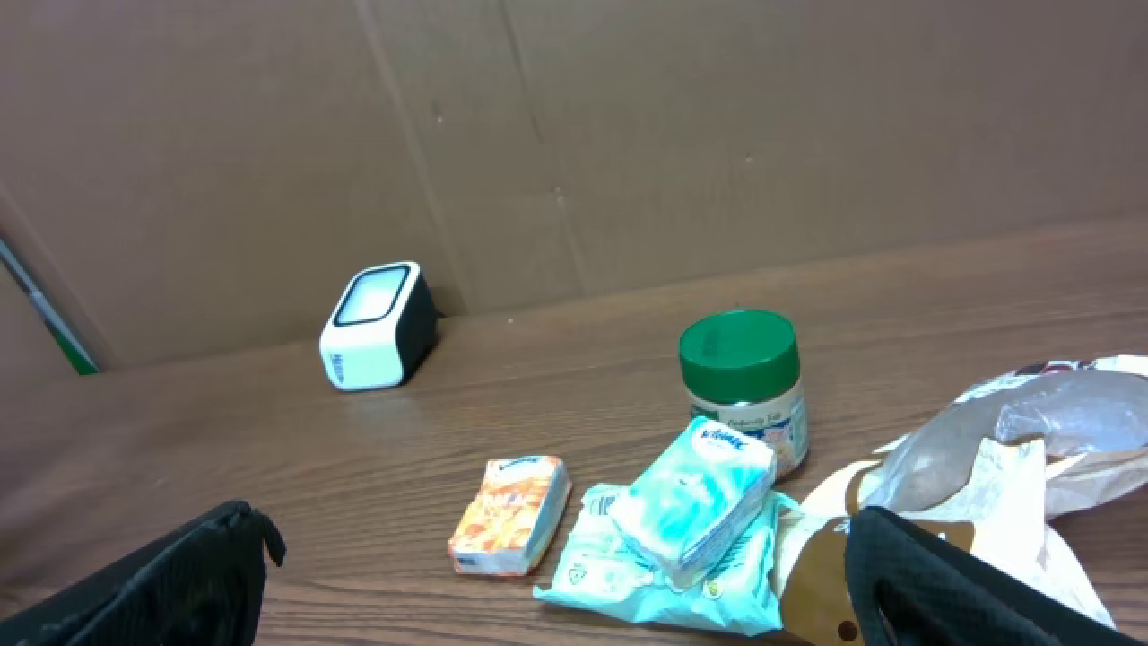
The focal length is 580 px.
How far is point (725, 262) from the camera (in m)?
0.61
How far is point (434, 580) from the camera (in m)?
0.34
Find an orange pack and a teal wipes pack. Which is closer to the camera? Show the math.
Orange pack: pixel (512, 517), depth ≈ 33.1 cm
Teal wipes pack: pixel (612, 584), depth ≈ 28.0 cm
Comparison: 28.0 < 33.1
Closer to the camera: teal wipes pack
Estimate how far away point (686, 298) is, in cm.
59.0
